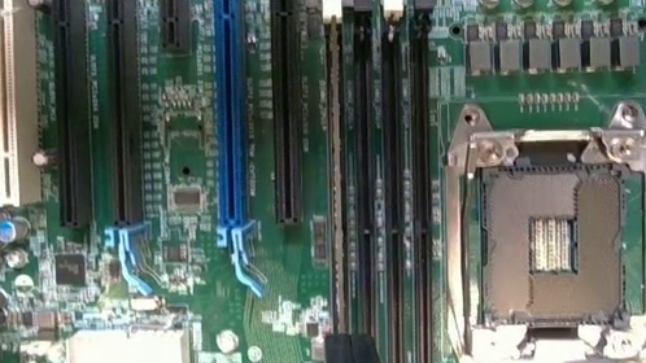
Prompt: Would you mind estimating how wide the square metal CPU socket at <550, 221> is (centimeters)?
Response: approximately 4.9 cm

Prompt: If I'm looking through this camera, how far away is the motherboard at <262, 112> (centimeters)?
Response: approximately 19.4 cm

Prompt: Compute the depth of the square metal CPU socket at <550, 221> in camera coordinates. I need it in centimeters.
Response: approximately 18.6 cm

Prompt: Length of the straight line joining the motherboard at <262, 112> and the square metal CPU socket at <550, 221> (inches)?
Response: approximately 4.5 in

